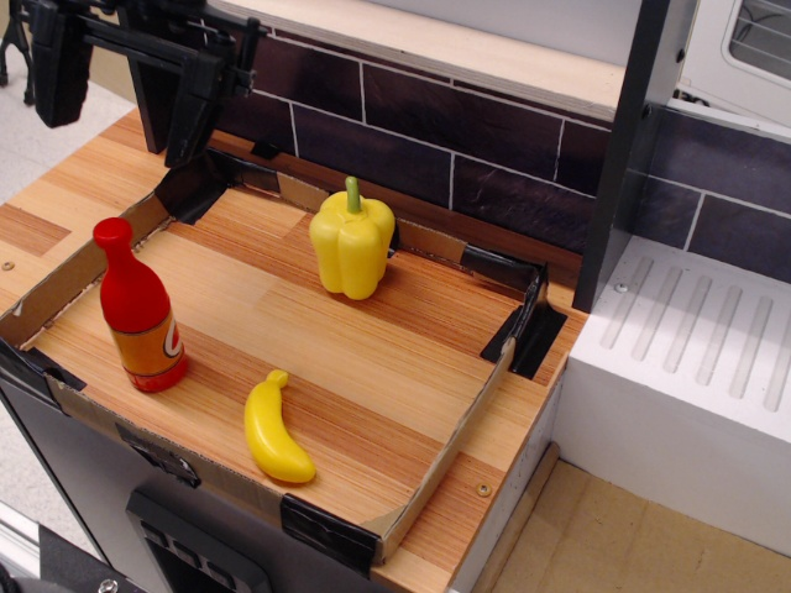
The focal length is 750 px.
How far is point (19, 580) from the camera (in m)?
0.256
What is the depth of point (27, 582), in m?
0.256
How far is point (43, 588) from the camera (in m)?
0.254
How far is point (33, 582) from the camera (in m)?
0.256
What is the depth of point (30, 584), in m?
0.255
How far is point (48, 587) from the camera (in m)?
0.254
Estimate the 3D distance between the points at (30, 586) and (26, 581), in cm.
0.3
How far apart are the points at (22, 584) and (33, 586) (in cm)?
0.4
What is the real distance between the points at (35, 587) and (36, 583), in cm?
0.1
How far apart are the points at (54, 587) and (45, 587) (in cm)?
0.3
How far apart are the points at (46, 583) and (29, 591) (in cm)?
0.6
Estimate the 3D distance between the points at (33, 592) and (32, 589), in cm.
0.1
